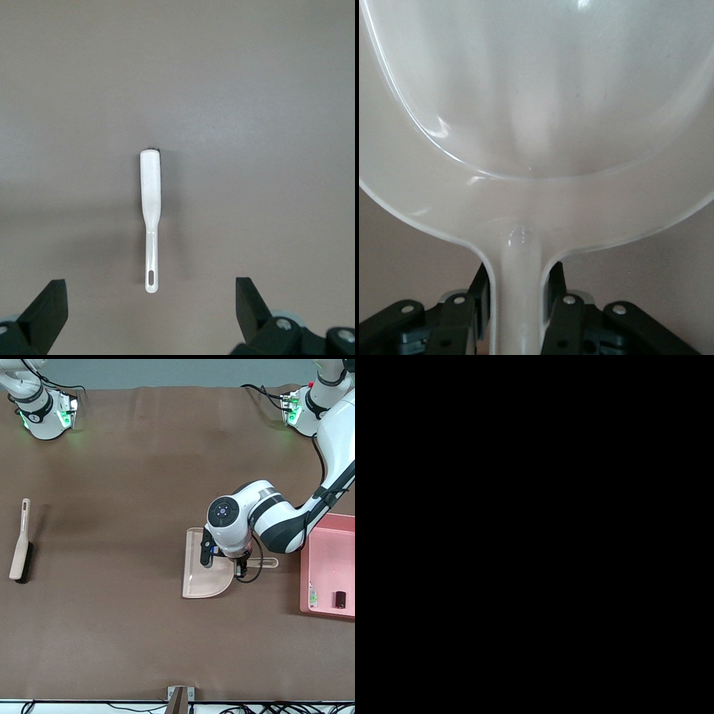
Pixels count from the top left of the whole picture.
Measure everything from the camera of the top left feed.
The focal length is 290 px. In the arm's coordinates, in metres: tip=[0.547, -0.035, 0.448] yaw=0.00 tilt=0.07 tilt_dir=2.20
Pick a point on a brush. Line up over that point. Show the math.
Brush: at (151, 200)
Spot straight below the gripper: (172, 194)
Gap right in the image ≈ -0.042 m
Gap up in the image ≈ -0.007 m
Image right, in the arm's axes = (cos(yaw), sin(yaw)) = (cos(0.00), sin(0.00)) = (1.000, 0.000)
Image up, in the arm's axes = (-sin(yaw), cos(yaw)) = (0.000, 1.000)
Move = gap right × image right + gap up × image up = -0.042 × (1.000, 0.000) + (-0.007) × (0.000, 1.000) = (-0.042, -0.007) m
New position = tip + move = (0.547, -0.035) + (-0.042, -0.007) = (0.505, -0.042) m
Distance to move = √((-0.042)² + (-0.007)²) = 0.043 m
Already lined up (within 0.02 m)? 0.043 ≥ 0.02, so no
